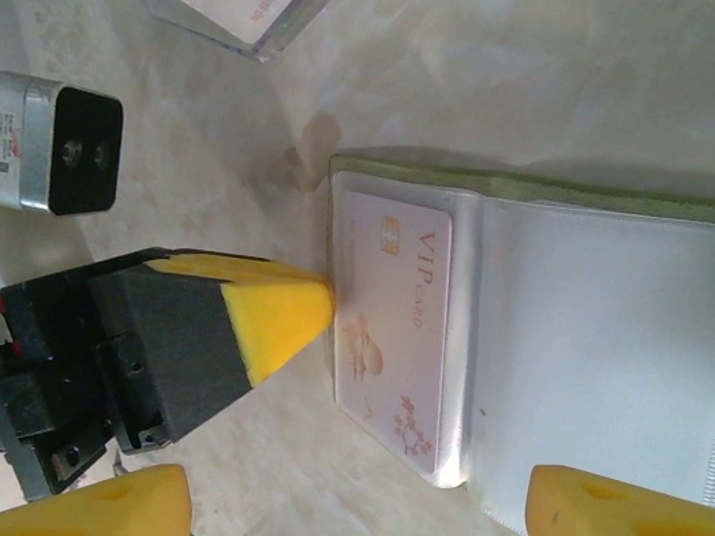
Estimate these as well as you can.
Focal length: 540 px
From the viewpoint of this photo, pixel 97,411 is 18.0 cm away.
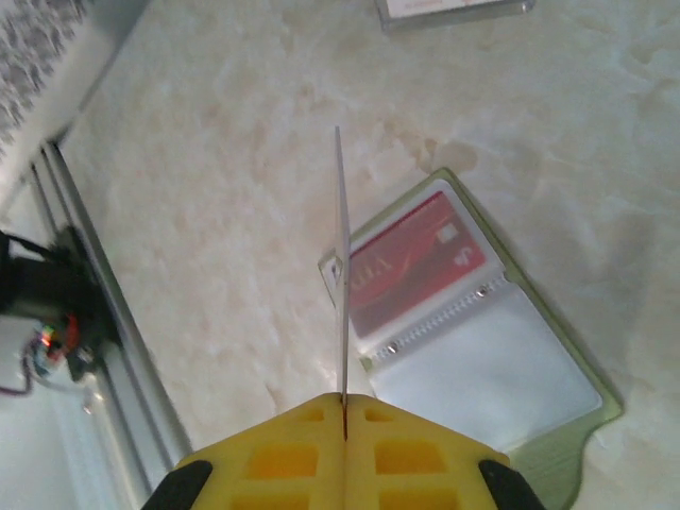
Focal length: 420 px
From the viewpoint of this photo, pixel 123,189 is 46.5 cm away.
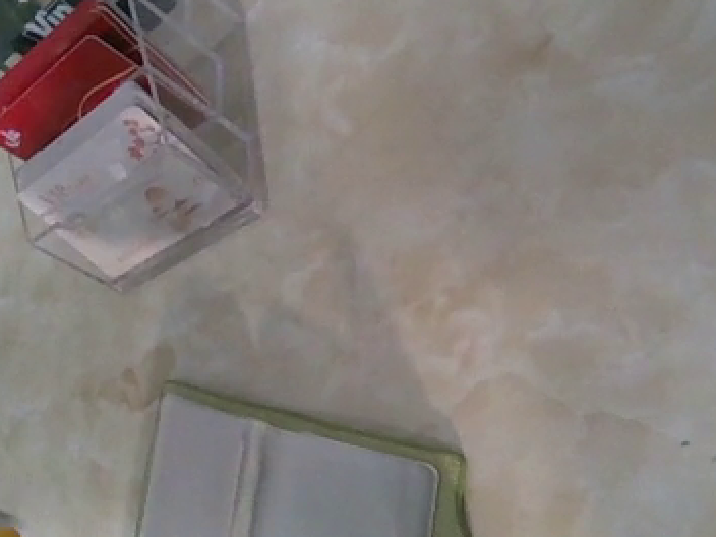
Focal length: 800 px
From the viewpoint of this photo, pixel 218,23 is 34.7 cm away.
